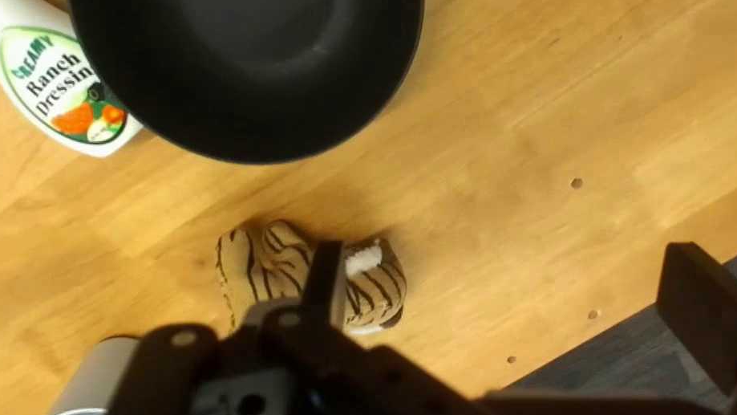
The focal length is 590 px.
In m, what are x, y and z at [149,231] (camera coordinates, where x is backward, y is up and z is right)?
(-0.412, -0.016, -0.151)

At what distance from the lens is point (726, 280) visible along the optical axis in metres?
0.130

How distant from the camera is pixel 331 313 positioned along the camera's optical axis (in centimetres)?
12.6

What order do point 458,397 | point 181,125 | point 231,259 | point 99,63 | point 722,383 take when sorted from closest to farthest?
point 458,397, point 722,383, point 99,63, point 181,125, point 231,259

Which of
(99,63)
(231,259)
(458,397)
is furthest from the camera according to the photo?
(231,259)

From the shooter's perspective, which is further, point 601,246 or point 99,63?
point 601,246

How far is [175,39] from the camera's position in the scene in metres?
0.344

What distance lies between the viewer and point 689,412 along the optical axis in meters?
0.091

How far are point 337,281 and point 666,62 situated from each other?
14.11 inches

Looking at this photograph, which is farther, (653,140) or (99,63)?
(653,140)

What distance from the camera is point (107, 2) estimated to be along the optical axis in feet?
0.981

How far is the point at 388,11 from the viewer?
1.081 feet

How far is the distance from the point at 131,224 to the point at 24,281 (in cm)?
8.8

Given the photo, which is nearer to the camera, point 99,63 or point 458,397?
point 458,397

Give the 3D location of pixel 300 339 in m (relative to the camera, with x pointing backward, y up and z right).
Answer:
(-0.110, -0.024, -0.013)

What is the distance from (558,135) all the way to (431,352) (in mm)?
209

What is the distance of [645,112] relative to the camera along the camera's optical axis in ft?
1.362

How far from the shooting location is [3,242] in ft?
1.324

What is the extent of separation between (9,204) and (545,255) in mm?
382

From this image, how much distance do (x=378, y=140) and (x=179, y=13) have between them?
0.146m

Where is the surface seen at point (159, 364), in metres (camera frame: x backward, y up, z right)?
(-0.102, -0.027, -0.035)

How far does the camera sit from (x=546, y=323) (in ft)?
1.627
